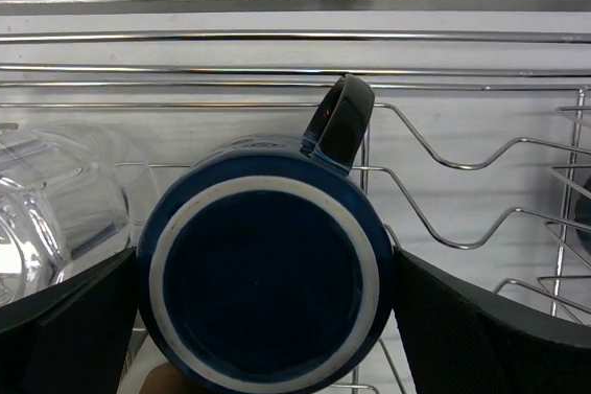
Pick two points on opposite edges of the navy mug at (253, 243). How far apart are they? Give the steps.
Actual span ≈ 7.4 cm
Edge pixels: (138, 258), (383, 228)
Span in the image = √((383 − 138)² + (258 − 228)²) = 247 px
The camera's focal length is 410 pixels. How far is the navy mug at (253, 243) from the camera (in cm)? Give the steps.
Distance from the camera = focal length × actual span ÷ span in the image = 410 × 7.4 ÷ 247 = 12.3 cm
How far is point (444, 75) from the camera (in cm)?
22.3
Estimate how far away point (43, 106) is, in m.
0.22
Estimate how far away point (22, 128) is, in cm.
22.6
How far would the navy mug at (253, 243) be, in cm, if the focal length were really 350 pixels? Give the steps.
Distance from the camera = focal length × actual span ÷ span in the image = 350 × 7.4 ÷ 247 = 10.5 cm
